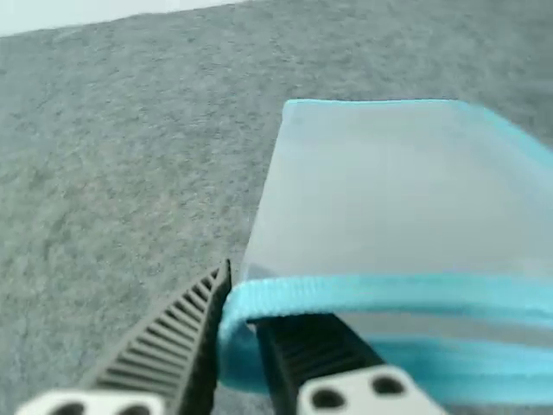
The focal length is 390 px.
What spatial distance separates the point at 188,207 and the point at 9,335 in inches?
4.61

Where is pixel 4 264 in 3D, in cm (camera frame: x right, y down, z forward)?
(-16.2, 3.2, 23.2)

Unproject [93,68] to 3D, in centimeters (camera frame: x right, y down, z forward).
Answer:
(-14.6, -11.3, 31.2)

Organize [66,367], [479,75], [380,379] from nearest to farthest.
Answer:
[380,379], [66,367], [479,75]

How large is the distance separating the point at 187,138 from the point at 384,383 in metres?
0.22

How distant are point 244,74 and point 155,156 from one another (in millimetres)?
93

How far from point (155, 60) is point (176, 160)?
4.13 inches

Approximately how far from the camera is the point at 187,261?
0.719 feet

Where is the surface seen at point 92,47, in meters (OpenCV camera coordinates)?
(-0.153, -0.136, 0.325)

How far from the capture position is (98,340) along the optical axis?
20.3 centimetres

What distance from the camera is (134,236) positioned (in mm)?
231

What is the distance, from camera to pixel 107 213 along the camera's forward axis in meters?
0.24

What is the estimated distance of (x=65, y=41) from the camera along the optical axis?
0.33m

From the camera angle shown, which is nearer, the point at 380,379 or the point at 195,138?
the point at 380,379

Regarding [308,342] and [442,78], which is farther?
[442,78]

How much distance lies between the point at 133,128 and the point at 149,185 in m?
0.05

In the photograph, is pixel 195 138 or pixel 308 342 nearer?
pixel 308 342

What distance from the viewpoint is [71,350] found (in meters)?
0.20

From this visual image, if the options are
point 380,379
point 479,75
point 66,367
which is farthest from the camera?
point 479,75

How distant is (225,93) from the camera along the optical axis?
0.28 m

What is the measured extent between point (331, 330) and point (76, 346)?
0.547 ft

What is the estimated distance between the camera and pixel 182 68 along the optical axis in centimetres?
30.2

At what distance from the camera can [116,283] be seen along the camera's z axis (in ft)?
0.71
